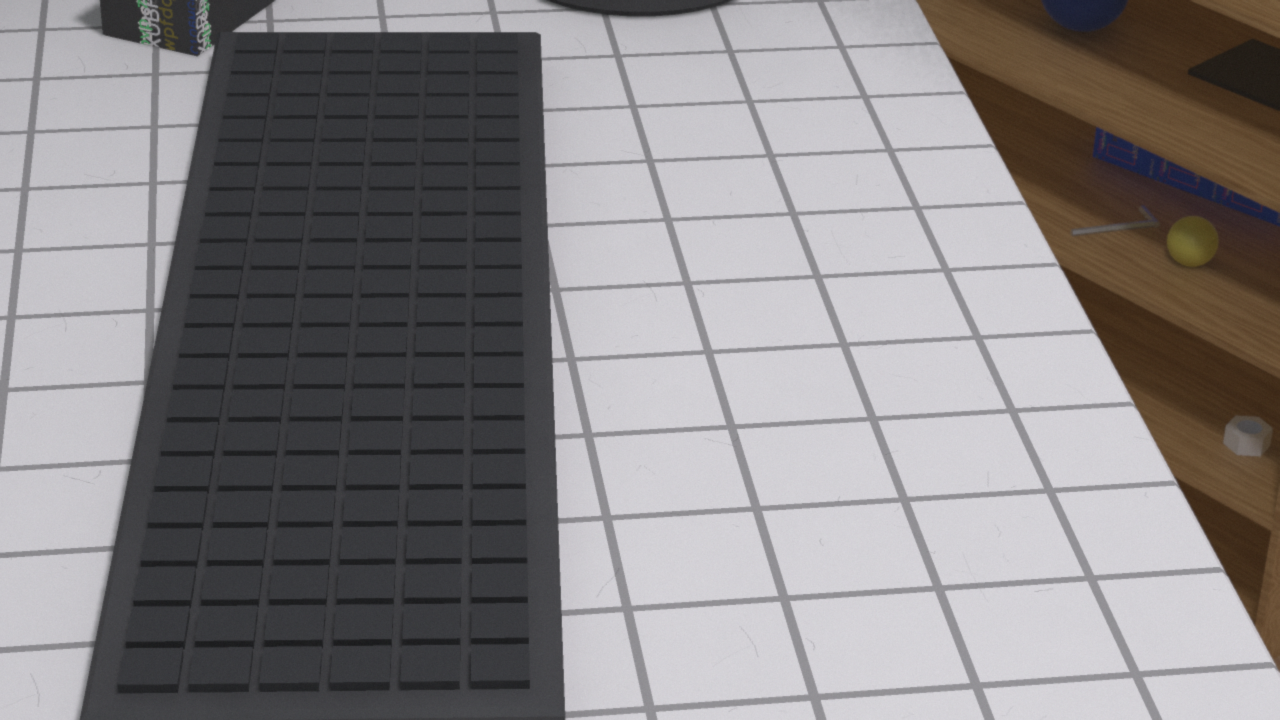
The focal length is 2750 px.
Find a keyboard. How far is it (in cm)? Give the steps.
Location: (348, 399)
Edge pixels: (148, 375), (552, 375)
Apparent size = 552 - 148 = 404 px
True size ≈ 12.9 cm
Distance from the camera = focal length · true size / apparent size = 2750 · 12.9 / 404 = 87.8 cm
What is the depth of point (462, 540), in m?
0.808
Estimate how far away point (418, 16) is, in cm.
115.3
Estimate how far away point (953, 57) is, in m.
2.208
